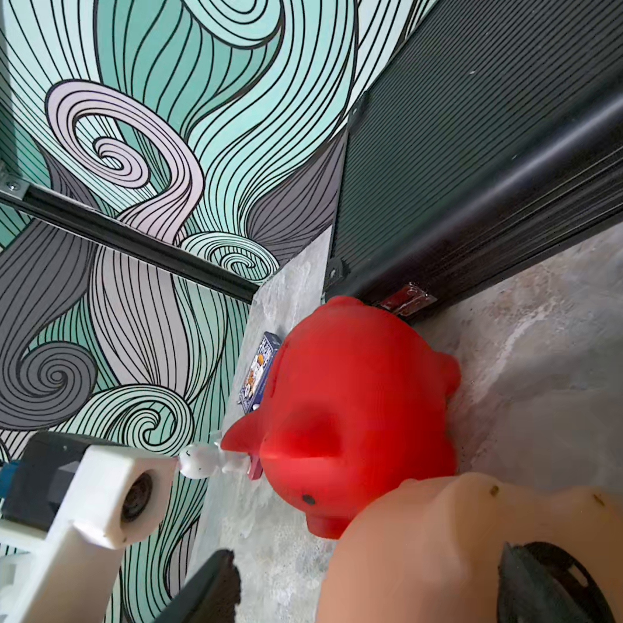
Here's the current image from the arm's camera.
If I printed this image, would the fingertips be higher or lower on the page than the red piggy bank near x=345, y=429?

Lower.

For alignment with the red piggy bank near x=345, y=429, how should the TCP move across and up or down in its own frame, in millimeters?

Left: 7 mm and down: 24 mm.

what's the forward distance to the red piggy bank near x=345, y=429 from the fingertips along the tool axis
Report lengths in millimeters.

83 mm.

